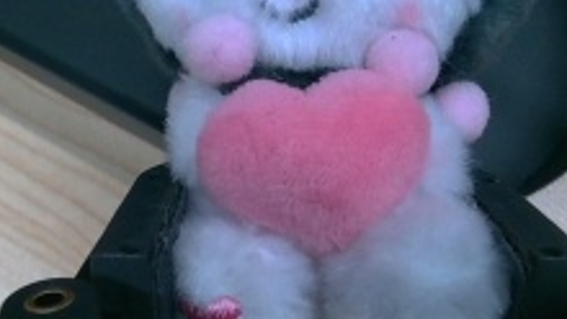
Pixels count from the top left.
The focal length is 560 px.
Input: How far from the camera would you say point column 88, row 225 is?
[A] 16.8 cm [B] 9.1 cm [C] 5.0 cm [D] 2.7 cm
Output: A
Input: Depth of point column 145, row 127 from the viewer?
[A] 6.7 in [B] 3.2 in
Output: A
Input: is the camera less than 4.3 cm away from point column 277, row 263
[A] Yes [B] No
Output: B
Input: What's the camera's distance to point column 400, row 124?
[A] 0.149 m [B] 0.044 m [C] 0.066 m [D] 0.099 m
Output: C
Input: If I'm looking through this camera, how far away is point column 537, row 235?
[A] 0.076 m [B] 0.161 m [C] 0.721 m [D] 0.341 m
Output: A
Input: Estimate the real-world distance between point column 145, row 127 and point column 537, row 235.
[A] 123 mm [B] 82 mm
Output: A
